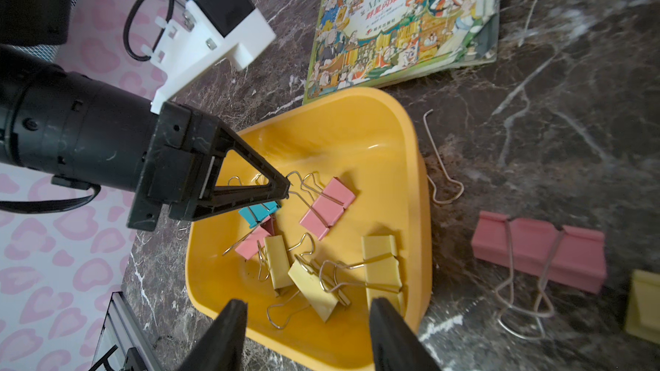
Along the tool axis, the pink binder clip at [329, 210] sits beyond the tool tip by 4.9 inches.
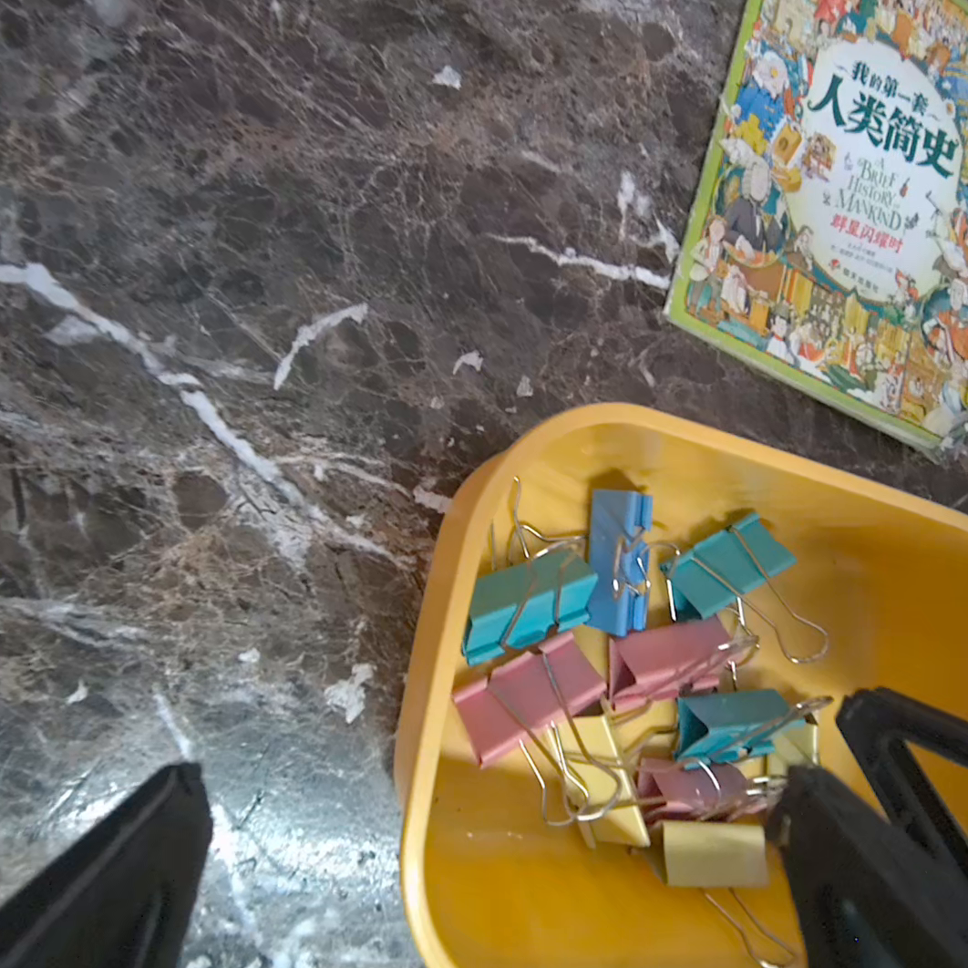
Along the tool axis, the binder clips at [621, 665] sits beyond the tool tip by 4.6 inches.
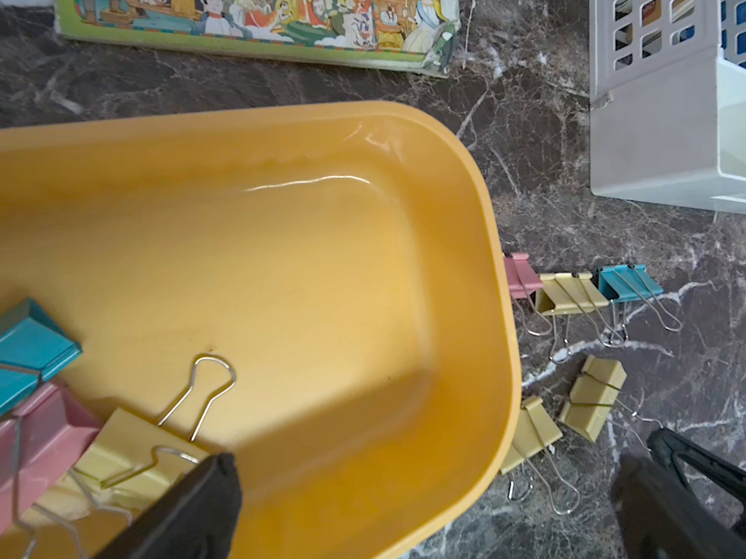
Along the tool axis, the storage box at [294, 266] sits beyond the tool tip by 4.6 inches.
